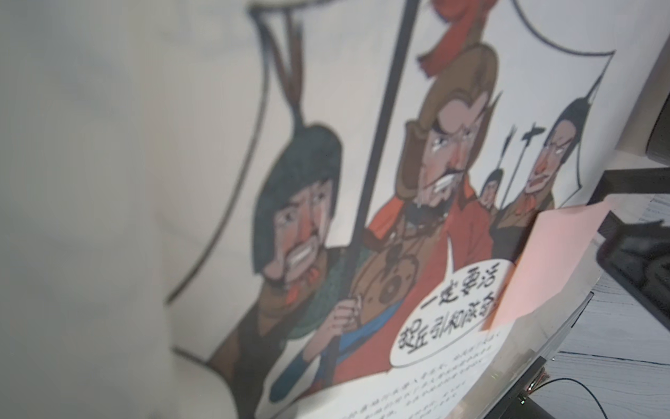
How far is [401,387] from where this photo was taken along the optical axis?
0.458 ft

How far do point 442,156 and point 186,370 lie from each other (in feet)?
0.214

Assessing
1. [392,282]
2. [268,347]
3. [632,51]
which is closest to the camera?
[268,347]

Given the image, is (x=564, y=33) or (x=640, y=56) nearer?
(x=564, y=33)

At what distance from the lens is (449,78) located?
0.068 metres

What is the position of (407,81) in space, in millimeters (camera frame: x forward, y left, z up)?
(61, -12, 20)

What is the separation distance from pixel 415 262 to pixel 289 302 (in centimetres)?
4.1

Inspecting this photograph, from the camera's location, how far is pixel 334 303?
0.083 m

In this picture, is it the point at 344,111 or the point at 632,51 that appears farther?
the point at 632,51

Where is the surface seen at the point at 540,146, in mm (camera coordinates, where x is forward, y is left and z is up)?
(109, -59, 17)

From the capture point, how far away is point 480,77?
73 millimetres

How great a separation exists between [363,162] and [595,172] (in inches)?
5.77

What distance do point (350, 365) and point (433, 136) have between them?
6.5cm

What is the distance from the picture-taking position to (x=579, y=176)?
5.96 inches

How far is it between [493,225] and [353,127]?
0.264 ft

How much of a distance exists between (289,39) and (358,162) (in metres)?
0.024

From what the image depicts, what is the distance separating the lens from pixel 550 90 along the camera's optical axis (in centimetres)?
9.4

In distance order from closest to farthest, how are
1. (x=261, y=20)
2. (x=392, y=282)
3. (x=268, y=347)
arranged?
1. (x=261, y=20)
2. (x=268, y=347)
3. (x=392, y=282)

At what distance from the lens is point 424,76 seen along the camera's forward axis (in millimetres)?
63

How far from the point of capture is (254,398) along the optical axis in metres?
0.078

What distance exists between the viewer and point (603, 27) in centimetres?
9.5

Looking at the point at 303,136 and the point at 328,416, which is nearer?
the point at 303,136

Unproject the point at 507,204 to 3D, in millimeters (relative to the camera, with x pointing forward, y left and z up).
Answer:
(118, -54, 1)
